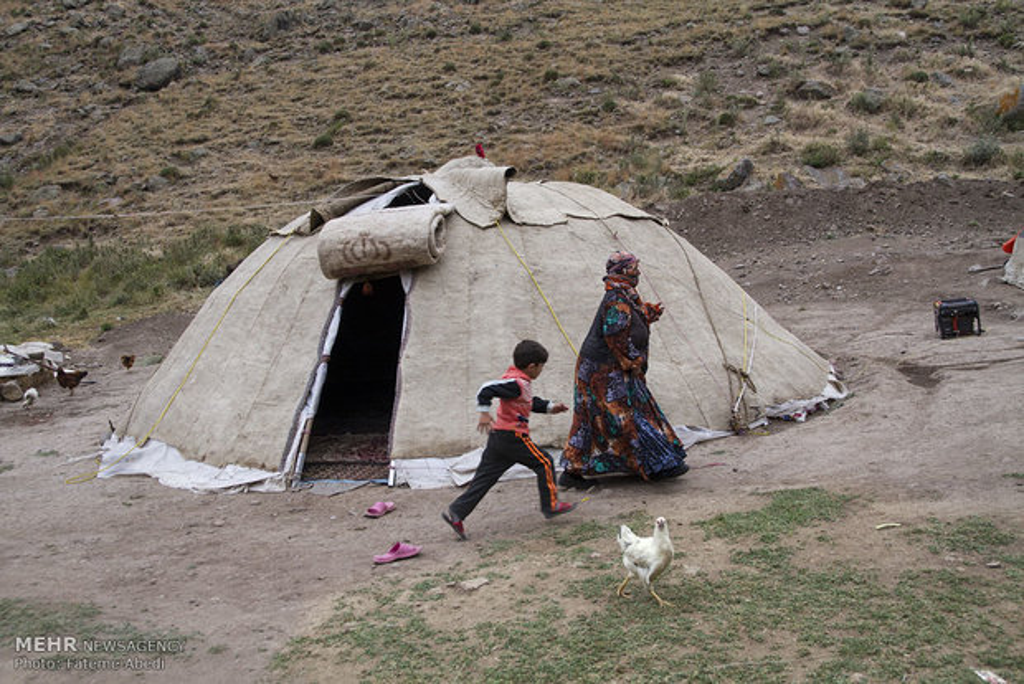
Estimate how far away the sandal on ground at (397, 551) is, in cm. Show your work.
Edge pixels: (373, 559), (421, 548)
True span ≈ 26.3 cm
Span in the image = √((421 − 373)² + (559 − 548)²) = 49 px
Focal length ≈ 840 px
Depth = focal length × true span ÷ span in the image = 840 × 26.3 ÷ 49 = 450.9 cm
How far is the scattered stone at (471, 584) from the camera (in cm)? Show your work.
Edge pixels: (457, 588), (489, 581)
True span ≈ 15.3 cm
Span in the image = √((489 − 457)² + (588 − 581)²) = 33 px
Depth = focal length × true span ÷ span in the image = 840 × 15.3 ÷ 33 = 389.5 cm
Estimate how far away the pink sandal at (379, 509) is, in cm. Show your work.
Edge pixels: (364, 515), (394, 503)
True span ≈ 20.2 cm
Span in the image = √((394 − 364)² + (515 − 503)²) = 32 px
Depth = focal length × true span ÷ span in the image = 840 × 20.2 ÷ 32 = 530.2 cm
